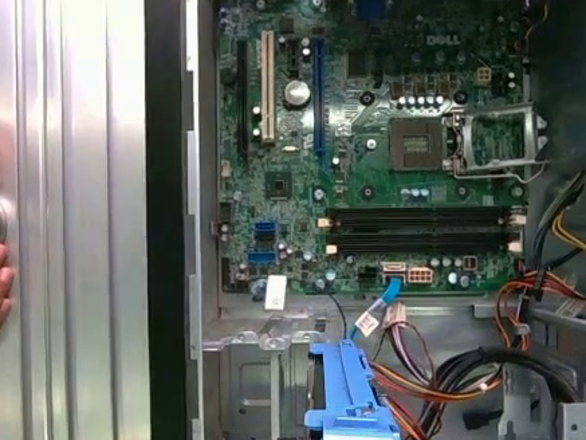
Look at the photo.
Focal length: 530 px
1. Give me the depth of the surface at <386, 90>. Give it in cm. Answer in JSON.
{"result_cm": 42.9}
2. Could you work out the distance between the green motherboard located at <382, 158> and the surface at <77, 187>, in cm? Answer in JSON.
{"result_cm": 26.1}
3. Find the distance between the green motherboard located at <382, 158> and the camera. Give it in cm. Answer in JSON.
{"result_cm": 42.6}
4. From the viewpoint of this shot, is the surface at <338, 243> under 50cm away? Answer in JSON.
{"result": true}
5. From this vantage point, how far off is the surface at <537, 83>, in cm? Answer in JSON.
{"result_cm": 41.2}
6. the depth at the surface at <2, 255>, in cm? Answer in JSON.
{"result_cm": 45.3}
7. What distance separates the surface at <286, 306> from the camera, in cm? Answer in JSON.
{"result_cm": 42.7}
8. The surface at <77, 187> — depth, in cm? Answer in JSON.
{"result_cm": 46.5}
